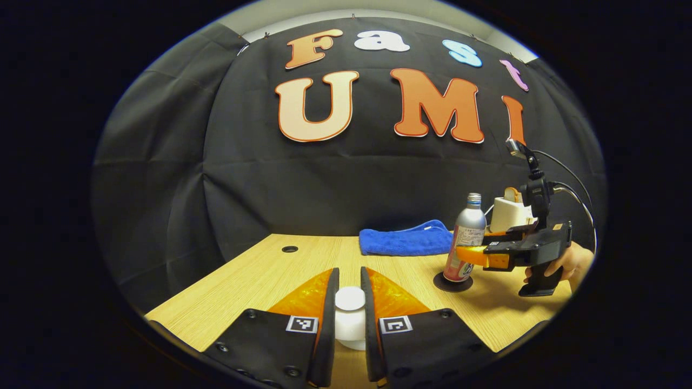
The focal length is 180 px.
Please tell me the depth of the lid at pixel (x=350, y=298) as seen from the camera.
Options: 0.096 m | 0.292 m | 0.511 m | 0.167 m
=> 0.096 m
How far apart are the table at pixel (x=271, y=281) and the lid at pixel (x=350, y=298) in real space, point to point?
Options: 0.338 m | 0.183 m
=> 0.338 m
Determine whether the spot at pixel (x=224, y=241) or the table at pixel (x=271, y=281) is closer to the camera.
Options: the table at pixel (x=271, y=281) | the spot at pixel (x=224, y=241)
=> the table at pixel (x=271, y=281)
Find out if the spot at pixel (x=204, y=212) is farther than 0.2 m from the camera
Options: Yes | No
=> Yes
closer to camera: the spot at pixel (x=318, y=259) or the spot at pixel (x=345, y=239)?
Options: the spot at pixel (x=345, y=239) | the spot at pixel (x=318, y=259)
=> the spot at pixel (x=318, y=259)
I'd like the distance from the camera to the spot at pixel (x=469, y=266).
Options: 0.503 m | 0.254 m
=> 0.254 m
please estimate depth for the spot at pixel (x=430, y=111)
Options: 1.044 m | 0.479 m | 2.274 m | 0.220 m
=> 0.479 m
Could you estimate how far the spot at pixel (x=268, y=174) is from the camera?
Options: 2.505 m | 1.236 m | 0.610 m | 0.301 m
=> 0.610 m
